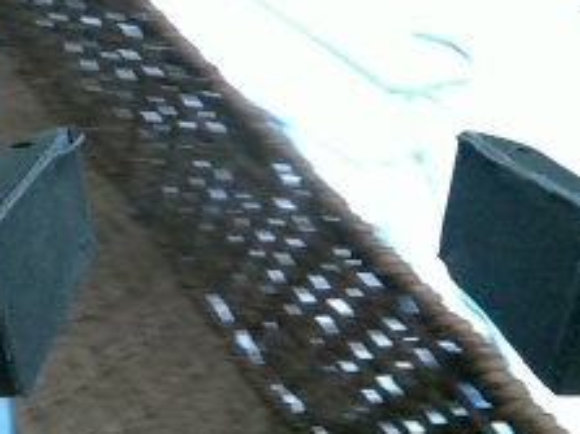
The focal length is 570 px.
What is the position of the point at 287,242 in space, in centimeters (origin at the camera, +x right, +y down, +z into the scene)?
(-0.1, 0.9, 19.6)

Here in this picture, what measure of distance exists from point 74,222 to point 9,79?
0.236 m

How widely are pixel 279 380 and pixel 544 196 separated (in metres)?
0.177

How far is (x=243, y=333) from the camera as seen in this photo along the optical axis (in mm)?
252

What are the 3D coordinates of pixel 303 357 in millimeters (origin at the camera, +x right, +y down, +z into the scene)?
(5, 55, 223)

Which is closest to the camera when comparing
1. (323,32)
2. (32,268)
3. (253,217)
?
(32,268)

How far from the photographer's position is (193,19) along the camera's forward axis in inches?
15.06

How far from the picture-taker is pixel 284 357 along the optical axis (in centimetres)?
23.3

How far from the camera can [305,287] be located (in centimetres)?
20.0

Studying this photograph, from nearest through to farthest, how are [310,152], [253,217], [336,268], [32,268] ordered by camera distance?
[32,268] → [336,268] → [253,217] → [310,152]

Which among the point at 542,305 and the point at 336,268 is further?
the point at 336,268

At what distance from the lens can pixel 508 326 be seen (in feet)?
0.330

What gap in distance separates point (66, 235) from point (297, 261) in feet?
0.346

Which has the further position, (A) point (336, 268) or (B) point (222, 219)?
(B) point (222, 219)

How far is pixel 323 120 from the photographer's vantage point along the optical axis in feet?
1.212

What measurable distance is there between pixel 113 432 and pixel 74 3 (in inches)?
6.97

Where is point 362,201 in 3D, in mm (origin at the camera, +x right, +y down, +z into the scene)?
(42, -9, 342)

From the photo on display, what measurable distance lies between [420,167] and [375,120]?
4.3 cm

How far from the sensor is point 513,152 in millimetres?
105

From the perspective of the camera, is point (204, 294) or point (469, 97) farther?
point (469, 97)

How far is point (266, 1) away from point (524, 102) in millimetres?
215

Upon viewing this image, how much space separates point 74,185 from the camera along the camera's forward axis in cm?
10.4

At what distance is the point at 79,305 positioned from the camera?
0.797 feet
